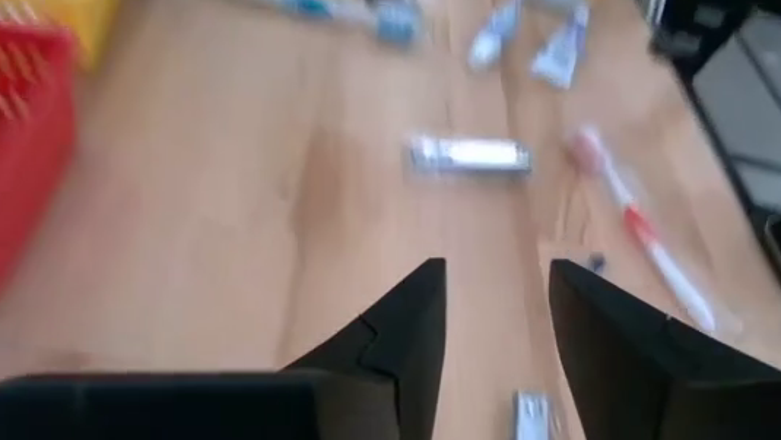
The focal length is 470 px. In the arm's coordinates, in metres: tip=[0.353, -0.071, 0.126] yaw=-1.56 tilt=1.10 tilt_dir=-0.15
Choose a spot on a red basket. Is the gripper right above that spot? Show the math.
Red basket: pixel (31, 107)
Going straight down, the gripper lands at: (389, 438)
Error right in the picture ≈ -0.159 m
Error up in the picture ≈ 0.084 m
Picture right, in the arm's axes = (cos(yaw), sin(yaw)) = (cos(-1.56), sin(-1.56)) = (0.011, -1.000)
Picture up, in the arm's axes = (-sin(yaw), cos(yaw)) = (1.000, 0.011)
Move = error right * picture right + error up * picture up = -0.159 * (0.011, -1.000) + 0.084 * (1.000, 0.011) = (0.082, 0.160) m
Target = tip + move = (0.353, -0.071) + (0.082, 0.160) = (0.435, 0.089) m
Length of the move = sqrt(0.082^2 + 0.160^2) = 0.180 m
Lined up (within 0.02 m)? 0.180 >= 0.02, so no
